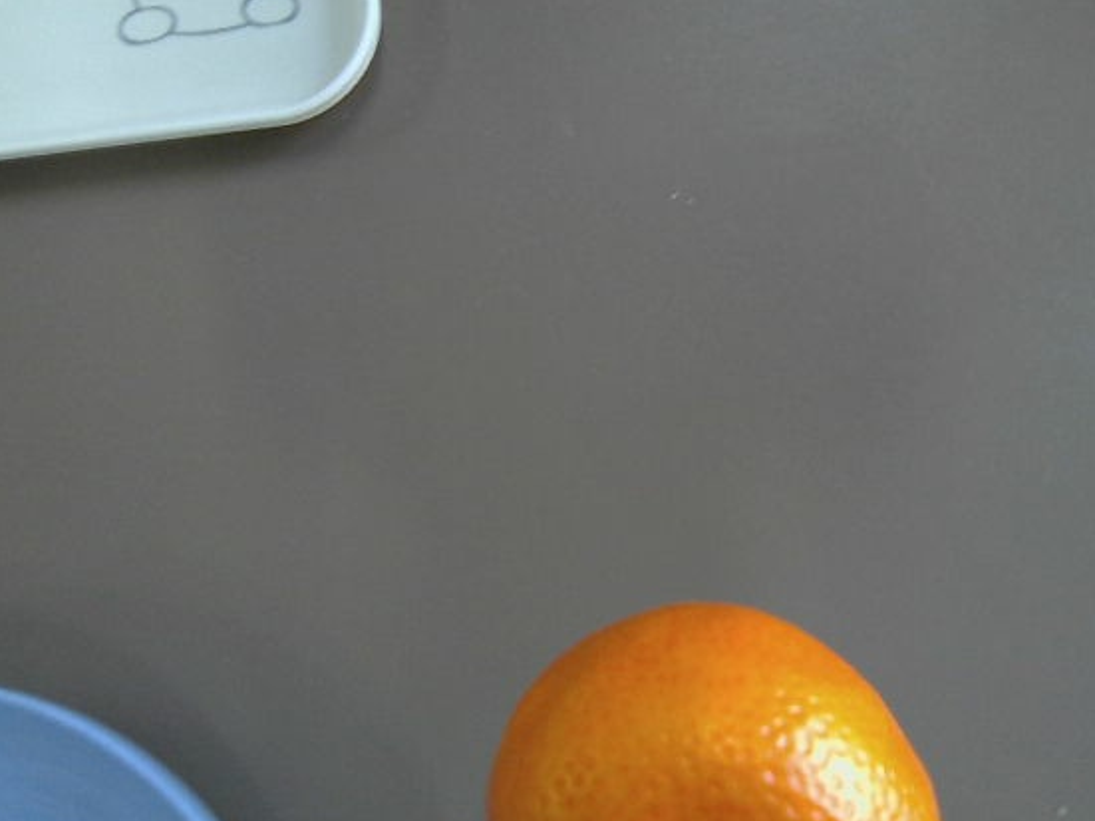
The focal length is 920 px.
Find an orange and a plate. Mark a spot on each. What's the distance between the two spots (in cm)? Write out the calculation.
Orange: pixel (700, 718), depth: about 12.3 cm
Plate: pixel (165, 10), depth: about 29.6 cm
Difference in the image plane: about 22.6 cm
Depth difference = 29.6 - 12.3 = 17.3 cm
Straight-line distance = sqrt(difference in the image plane^2 + depth difference^2) = sqrt(22.6^2 + 17.3^2) = 28.5 cm
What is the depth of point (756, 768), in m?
0.12
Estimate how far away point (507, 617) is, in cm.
27.3
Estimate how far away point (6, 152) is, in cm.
28.9
